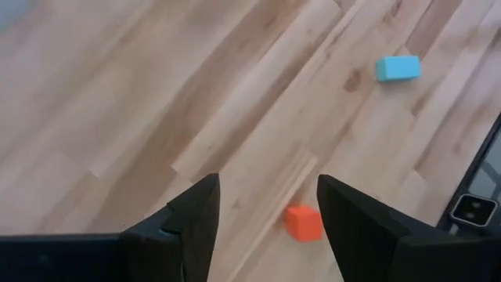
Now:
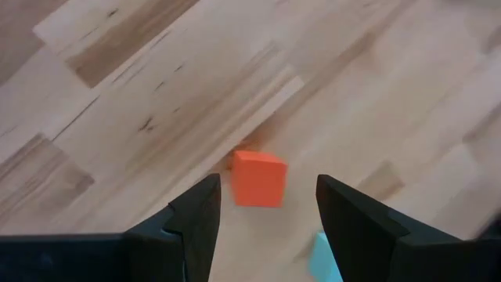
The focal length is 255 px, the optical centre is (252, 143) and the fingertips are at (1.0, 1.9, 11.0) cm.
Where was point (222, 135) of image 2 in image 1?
[278, 201]
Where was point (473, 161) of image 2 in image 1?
[422, 180]
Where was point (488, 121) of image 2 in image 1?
[424, 155]
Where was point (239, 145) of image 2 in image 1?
[288, 204]
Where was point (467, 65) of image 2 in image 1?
[405, 125]
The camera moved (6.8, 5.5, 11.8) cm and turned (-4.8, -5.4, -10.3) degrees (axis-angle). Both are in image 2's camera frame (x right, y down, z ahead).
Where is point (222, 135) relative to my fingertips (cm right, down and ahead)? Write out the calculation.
Same point in image 1: (278, 201)
Lens distortion: small
Corrected for the turn = (278, 201) rotated by (4.8, 5.4, 10.3) degrees = (293, 185)
Parallax in x = 293 - 222 = 71 px
Pixels from centre = 293 - 252 = 41 px
Depth = (focal length · move right - pixels from centre · move ahead) / parallax = (255 · 6.8 - 41 · 11.8) / 71 = (1734 - 483.8) / 71 = 1250.2 / 71 = 17.6 cm
Right of the camera = (x - centre x) · depth / focal length = (222 - 252) · 17.6 / 255 = -2.1 cm
Down from the camera = (y - centre y) · depth / focal length = (135 - 143) · 17.6 / 255 = -0.6 cm
From the fingertips = (right, down, depth) - fingertips = (-2.1, -0.6, 17.6) - (1.0, 1.9, 11.0) = (-3.1, -2.5, 6.6) cm
Between the fingers? no
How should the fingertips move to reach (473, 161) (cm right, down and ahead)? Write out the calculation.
Same point in image 1: (422, 180)
Lens distortion: small
Corrected for the turn = (422, 180) rotated by (4.8, 5.4, 10.3) degrees = (448, 194)
Parallax in y = 194 - 161 = 33 px
Pixels from centre = 194 - 143 = 51 px
Depth = (focal length · move down - pixels from centre · move ahead) / parallax = (255 · 5.5 - 51 · 11.8) / 33 = (1402.5 - 601.8) / 33 = 800.7 / 33 = 24.3 cm
Right of the camera ≈ 21.4 cm
Down from the camera ≈ 1.8 cm
From the fingertips = (right, down, depth) - fingertips = (21.4, 1.8, 24.3) - (1.0, 1.9, 11.0) = (20.4, -0.1, 13.3) cm
Between the fingers? no
